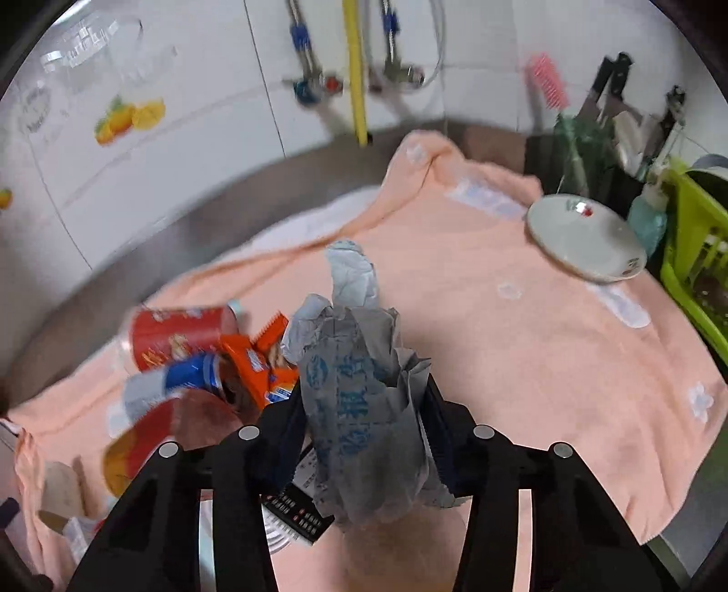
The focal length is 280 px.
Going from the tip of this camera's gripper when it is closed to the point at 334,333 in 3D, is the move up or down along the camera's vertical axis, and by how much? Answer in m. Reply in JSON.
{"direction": "up", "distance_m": 0.027}

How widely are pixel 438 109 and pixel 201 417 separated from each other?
0.57m

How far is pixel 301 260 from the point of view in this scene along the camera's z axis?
343 mm

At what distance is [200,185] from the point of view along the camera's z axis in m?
0.29

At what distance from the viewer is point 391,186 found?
374 mm

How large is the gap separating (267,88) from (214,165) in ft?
0.41

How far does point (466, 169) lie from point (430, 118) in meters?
0.13

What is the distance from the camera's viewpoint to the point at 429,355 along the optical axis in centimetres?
23.0

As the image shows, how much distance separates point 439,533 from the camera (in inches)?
5.29

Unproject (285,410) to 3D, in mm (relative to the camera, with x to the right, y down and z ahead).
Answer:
(-27, 35, 90)

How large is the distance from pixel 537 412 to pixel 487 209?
0.982 ft

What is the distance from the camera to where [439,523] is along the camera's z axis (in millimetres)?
139

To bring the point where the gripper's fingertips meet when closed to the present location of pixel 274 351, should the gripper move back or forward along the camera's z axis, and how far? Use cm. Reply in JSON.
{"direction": "forward", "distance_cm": 8.2}

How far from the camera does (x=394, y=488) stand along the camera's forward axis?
0.09 m

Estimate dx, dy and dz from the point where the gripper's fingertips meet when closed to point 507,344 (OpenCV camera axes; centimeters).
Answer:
(12.6, -0.5, 9.2)

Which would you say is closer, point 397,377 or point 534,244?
point 397,377

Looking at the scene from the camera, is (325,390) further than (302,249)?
No

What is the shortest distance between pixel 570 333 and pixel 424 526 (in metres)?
0.21

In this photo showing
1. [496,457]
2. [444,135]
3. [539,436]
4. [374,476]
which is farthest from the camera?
[444,135]

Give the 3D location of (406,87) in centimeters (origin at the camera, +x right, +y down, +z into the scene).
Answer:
(6.4, -32.3, 31.1)

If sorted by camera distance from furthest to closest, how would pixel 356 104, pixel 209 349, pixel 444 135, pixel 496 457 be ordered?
pixel 444 135, pixel 356 104, pixel 209 349, pixel 496 457

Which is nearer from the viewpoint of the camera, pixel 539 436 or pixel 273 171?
pixel 539 436

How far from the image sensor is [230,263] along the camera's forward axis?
1.058ft

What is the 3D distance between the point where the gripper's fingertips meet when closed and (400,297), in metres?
0.16

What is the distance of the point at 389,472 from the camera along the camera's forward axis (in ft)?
0.29

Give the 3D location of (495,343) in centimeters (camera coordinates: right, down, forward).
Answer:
(11.7, 3.0, 22.5)

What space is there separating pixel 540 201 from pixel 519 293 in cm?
18.2
